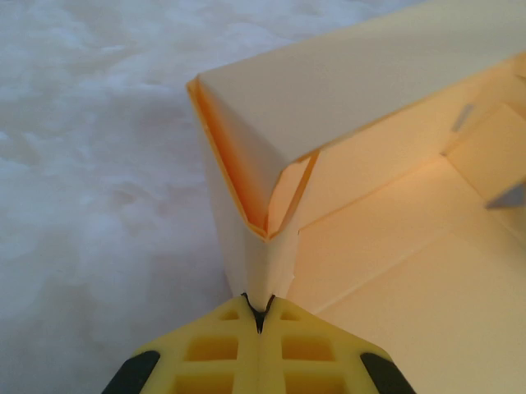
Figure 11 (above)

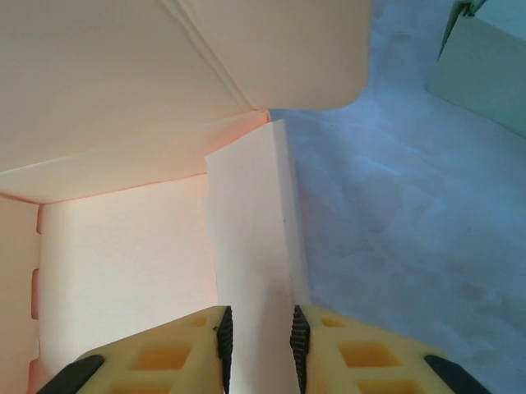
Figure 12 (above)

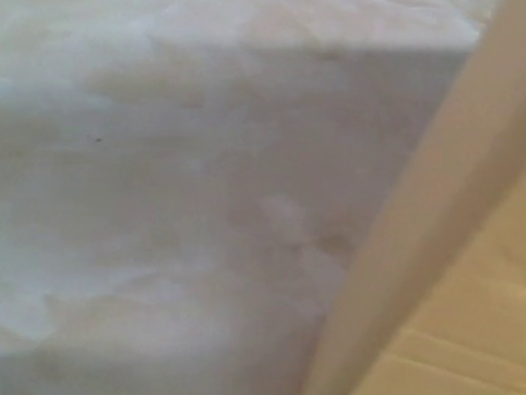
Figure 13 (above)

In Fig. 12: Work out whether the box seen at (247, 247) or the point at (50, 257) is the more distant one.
point at (50, 257)

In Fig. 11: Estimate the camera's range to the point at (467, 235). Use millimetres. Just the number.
175

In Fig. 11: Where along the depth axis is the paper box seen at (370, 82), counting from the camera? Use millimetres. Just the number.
78

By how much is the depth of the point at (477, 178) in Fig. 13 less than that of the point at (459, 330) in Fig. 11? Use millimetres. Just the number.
86

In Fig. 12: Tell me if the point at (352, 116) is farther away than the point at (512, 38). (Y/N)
Y

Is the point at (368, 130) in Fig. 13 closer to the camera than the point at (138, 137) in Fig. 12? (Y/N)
N

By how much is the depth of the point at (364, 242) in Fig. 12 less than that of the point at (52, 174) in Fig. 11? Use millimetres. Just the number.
30

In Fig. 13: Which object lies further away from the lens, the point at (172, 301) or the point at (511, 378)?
point at (172, 301)

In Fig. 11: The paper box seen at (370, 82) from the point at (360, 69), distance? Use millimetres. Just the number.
6

